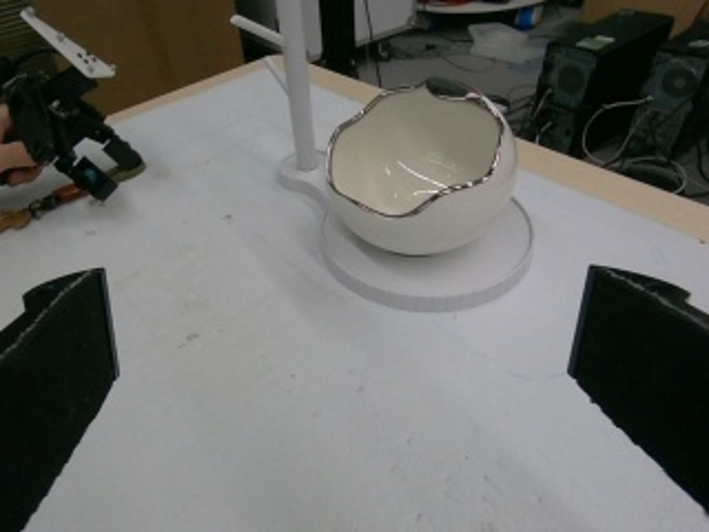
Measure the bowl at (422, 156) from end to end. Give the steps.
True size ≈ 12.7 cm
Edges: (326, 166), (515, 166)
Size in pixels = 515 - 326 = 189 px
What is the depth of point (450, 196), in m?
0.294
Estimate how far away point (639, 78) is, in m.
1.495
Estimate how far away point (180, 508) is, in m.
0.257
